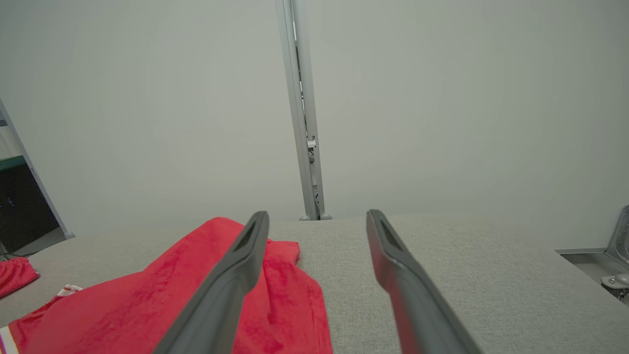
- Tell me whether pixel <274, 185> is closer to the camera than pixel <345, 68>.
(1) No
(2) Yes
- 1
- Is pixel <113, 32> out past 41 cm from the camera?
(1) Yes
(2) No
- 1
- What's the distance to pixel <107, 216> from the camera position?
(1) 52.4 cm
(2) 89.3 cm
(3) 152.2 cm
(4) 30.7 cm
- 2
- camera to pixel <574, 168> distance pls
(1) 136.1 cm
(2) 32.6 cm
(3) 66.6 cm
- 3
- So how far is pixel <107, 216> from pixel <96, 221>?
(1) 6.0 cm
(2) 14.3 cm
(3) 3.9 cm
(4) 9.3 cm
- 1
- Is distance camera to pixel <334, 89> smaller than 36 cm?
(1) No
(2) Yes
- 1
- For this image, determine the depth of pixel <96, 221>.
(1) 44.9 cm
(2) 31.6 cm
(3) 63.8 cm
(4) 90.6 cm
- 4
